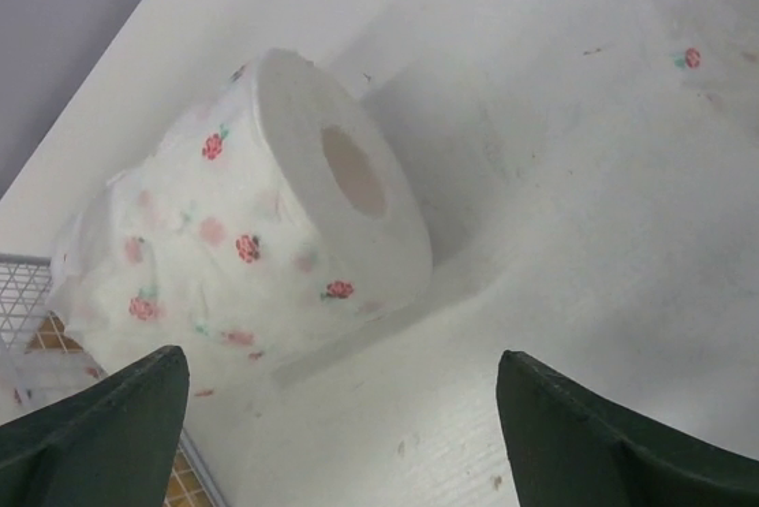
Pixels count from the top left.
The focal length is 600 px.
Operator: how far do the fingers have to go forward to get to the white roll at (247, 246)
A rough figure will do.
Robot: About 5 cm
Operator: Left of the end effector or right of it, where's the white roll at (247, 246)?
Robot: Left
